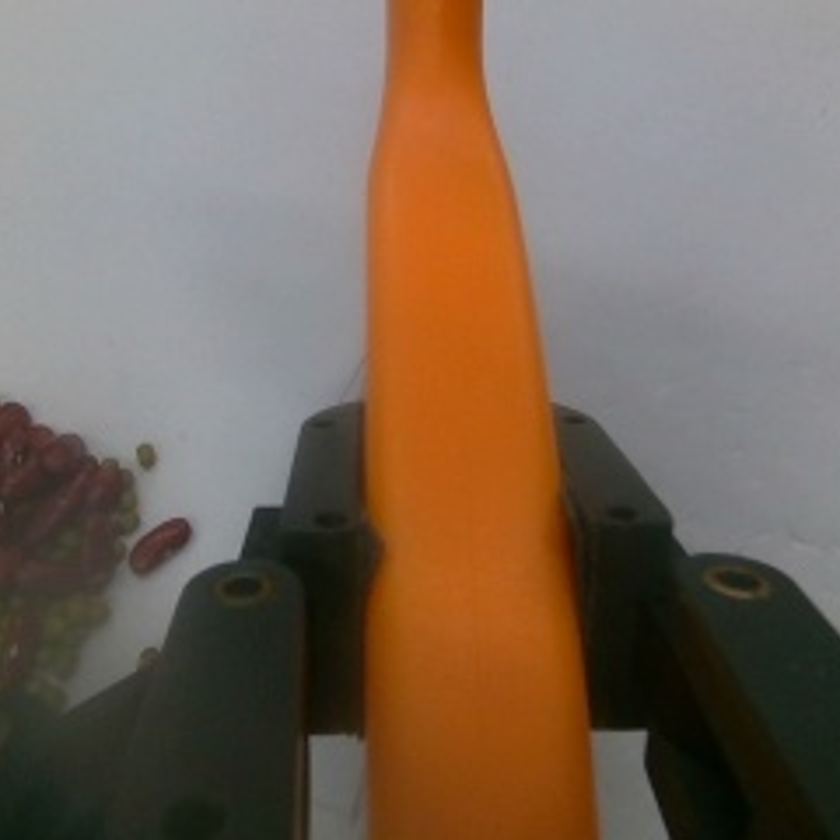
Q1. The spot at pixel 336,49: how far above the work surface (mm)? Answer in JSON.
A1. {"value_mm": 0}

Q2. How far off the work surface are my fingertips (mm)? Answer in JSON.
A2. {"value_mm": 50}

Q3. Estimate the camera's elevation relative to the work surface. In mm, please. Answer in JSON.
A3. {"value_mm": 150}

